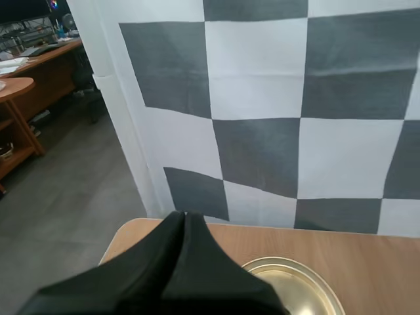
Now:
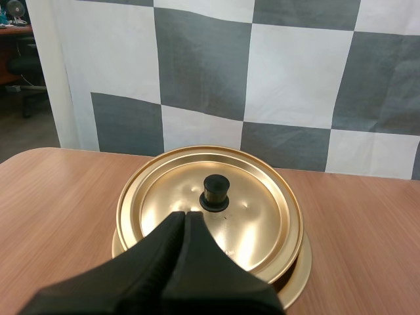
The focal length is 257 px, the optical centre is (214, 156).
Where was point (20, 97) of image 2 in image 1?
[85, 103]
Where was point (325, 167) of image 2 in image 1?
[377, 229]
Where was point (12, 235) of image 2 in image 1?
out of view
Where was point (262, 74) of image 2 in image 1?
[312, 159]
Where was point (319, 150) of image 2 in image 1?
[370, 216]
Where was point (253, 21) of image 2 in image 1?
[301, 116]
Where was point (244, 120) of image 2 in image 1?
[298, 198]
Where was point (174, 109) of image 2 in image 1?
[234, 184]
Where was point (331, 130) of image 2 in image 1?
[383, 199]
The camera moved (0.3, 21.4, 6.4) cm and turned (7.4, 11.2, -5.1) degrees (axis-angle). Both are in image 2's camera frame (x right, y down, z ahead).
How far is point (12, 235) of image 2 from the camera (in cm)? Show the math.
Match in image 1: out of view, so can't triangulate
Depth ≈ 28.9 cm
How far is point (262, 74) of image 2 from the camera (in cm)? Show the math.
Match in image 1: (312, 159)
Lens distortion: small
Corrected for the turn = (312, 159) rotated by (-7.4, -11.2, 5.1) degrees = (257, 198)
Shift in y = 198 − 74 = 124 px
Pixels from centre = 198 − 156 = 42 px
Depth = (focal length × move down − pixels from centre × move ahead) / shift = (257 × 21.4 − 42 × 6.4) / 124 = (5499.8 − 268.8) / 124 = 5231 / 124 = 42.2 cm
